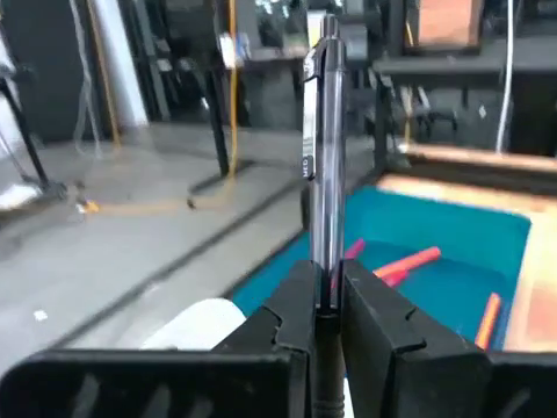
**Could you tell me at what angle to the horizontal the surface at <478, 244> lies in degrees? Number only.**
83

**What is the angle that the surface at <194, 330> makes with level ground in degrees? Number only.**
76

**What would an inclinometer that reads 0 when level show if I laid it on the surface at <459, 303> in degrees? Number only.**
4

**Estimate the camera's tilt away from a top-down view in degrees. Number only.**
62

